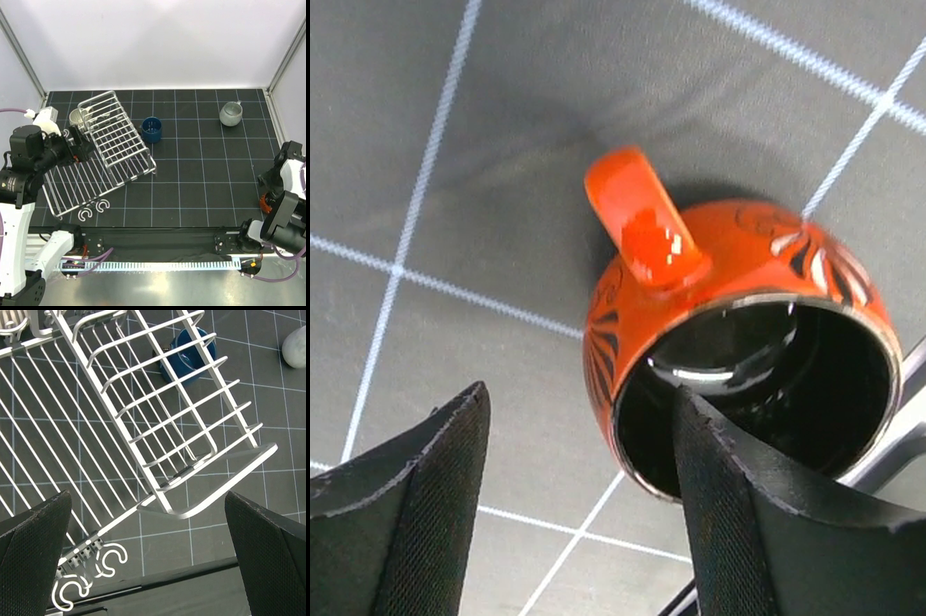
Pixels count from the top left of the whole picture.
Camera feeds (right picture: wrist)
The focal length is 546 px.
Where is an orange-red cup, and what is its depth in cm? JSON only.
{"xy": [741, 327], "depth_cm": 17.1}
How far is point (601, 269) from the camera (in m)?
0.176
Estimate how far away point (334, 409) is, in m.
0.207
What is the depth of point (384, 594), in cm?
7.5
